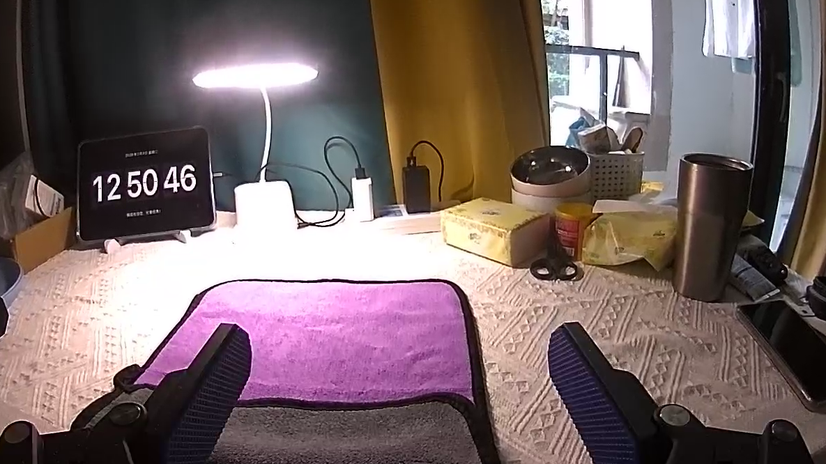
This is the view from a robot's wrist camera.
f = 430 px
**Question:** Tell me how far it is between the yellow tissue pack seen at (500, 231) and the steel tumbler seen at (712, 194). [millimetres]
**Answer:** The straight-line distance between the yellow tissue pack seen at (500, 231) and the steel tumbler seen at (712, 194) is 259 millimetres.

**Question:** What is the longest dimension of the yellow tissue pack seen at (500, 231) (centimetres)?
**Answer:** The longest visible dimension of the yellow tissue pack seen at (500, 231) is 15.0 centimetres.

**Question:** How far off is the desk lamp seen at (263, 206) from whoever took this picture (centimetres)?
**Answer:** Along the camera's viewing axis, the desk lamp seen at (263, 206) is 65.9 centimetres out.

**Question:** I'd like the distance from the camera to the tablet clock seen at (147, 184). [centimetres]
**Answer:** The tablet clock seen at (147, 184) is at a depth of 63.5 centimetres.

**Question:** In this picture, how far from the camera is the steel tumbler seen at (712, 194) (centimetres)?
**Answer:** The camera is separated from the steel tumbler seen at (712, 194) by 35.3 centimetres.

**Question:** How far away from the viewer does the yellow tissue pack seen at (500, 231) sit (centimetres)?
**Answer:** The z-distance from the camera to the yellow tissue pack seen at (500, 231) is 51.7 centimetres.

